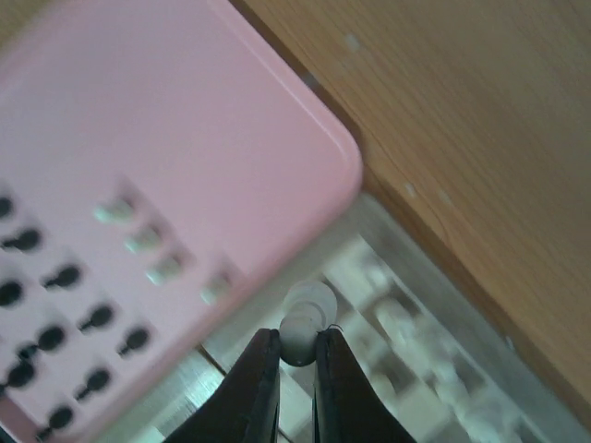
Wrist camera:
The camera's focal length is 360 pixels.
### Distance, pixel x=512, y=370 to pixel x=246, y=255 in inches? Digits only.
7.3

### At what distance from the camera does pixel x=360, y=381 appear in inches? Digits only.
2.6

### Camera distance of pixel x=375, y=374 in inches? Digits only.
9.0

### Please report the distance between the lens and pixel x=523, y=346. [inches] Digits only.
9.8

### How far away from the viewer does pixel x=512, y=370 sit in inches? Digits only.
8.9

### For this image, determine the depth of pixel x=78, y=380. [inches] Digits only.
9.9

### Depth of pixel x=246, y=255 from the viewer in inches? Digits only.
9.7

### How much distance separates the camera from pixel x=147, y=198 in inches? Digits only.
9.7

